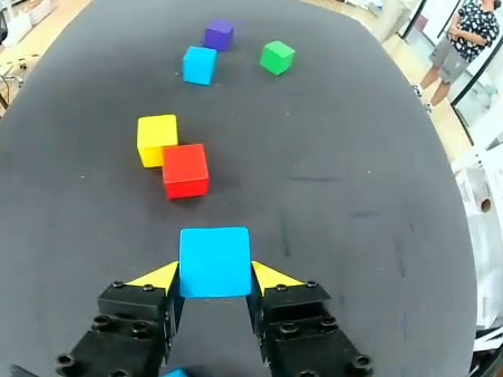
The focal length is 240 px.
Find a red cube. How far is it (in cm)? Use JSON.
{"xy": [185, 171], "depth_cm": 16.0}
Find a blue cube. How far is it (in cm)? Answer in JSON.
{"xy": [214, 254], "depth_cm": 9.8}
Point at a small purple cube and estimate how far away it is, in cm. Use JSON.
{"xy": [220, 31], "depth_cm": 25.5}
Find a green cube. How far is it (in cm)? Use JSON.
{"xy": [277, 56], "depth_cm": 24.8}
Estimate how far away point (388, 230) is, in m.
0.189
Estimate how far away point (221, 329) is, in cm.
14.0
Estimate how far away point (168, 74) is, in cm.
24.5
